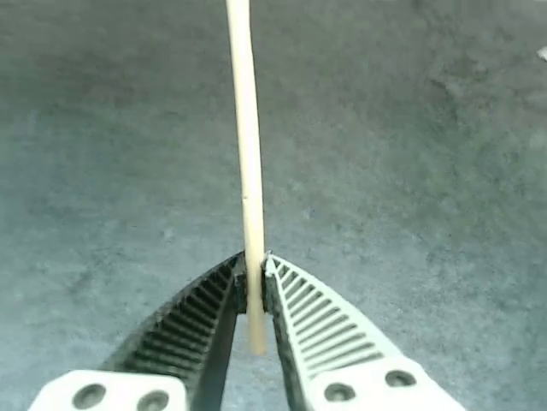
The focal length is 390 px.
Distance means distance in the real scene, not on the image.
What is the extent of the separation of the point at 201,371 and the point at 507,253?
0.24 m

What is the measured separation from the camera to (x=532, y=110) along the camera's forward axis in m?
0.28

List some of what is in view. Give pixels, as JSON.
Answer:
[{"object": "single chopstick", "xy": [247, 171]}]

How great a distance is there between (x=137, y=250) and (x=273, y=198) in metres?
0.11

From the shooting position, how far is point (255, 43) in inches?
12.10

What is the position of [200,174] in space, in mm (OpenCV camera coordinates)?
(-55, -24, 290)

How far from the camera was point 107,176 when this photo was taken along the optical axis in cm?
29.7

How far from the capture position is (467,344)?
9.76 inches

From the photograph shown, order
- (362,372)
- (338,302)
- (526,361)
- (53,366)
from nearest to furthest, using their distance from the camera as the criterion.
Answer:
(362,372)
(338,302)
(526,361)
(53,366)

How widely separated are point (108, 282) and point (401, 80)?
26.1cm

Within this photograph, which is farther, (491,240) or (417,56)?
(417,56)

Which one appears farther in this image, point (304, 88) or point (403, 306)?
point (304, 88)

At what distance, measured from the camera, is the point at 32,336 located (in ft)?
0.91

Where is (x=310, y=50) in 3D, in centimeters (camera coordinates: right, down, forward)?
(2.9, -12.1, 30.1)

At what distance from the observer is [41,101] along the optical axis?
316mm

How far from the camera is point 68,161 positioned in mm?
303

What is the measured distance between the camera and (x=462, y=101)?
28.1 centimetres

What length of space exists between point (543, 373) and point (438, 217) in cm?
11.5
